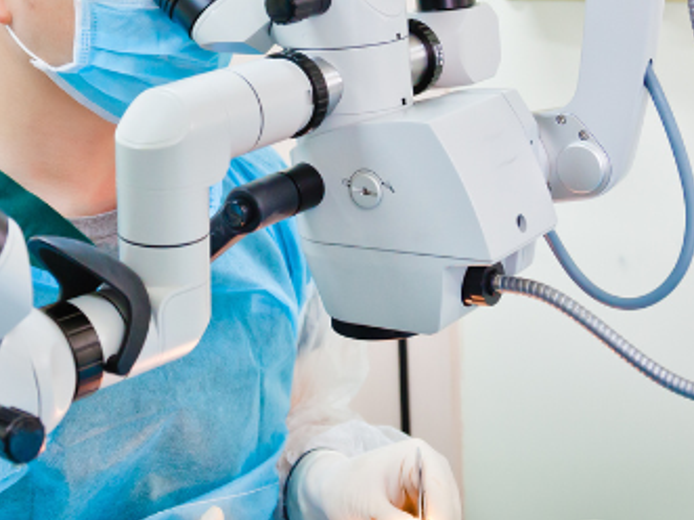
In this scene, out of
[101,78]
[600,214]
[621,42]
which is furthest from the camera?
[600,214]

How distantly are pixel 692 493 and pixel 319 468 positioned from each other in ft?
2.25

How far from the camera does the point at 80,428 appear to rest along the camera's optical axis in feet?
3.65

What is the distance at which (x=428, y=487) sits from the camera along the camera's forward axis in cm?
132

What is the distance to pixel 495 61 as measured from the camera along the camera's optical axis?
0.95m

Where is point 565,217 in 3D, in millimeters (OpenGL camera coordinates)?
(333, 69, -1832)

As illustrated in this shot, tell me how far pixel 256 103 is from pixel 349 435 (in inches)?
30.6

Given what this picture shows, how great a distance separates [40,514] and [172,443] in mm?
149

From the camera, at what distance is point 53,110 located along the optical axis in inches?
46.0

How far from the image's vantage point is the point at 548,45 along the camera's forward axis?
177cm

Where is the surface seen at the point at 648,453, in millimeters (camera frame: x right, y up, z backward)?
(455, -292, -1841)

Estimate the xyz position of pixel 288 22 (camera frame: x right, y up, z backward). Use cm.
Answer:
(-4, 17, -81)

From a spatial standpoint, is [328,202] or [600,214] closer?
[328,202]

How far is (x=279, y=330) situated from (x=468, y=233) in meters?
0.51

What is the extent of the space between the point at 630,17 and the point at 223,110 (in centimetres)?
38

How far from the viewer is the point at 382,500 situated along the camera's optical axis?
1310mm

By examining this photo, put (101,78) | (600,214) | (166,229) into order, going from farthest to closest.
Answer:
(600,214)
(101,78)
(166,229)

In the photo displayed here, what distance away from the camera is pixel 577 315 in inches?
36.9

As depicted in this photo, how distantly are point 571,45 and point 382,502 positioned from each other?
0.79 m

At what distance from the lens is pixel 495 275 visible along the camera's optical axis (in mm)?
848

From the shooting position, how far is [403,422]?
6.71 feet

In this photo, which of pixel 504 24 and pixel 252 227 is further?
pixel 504 24
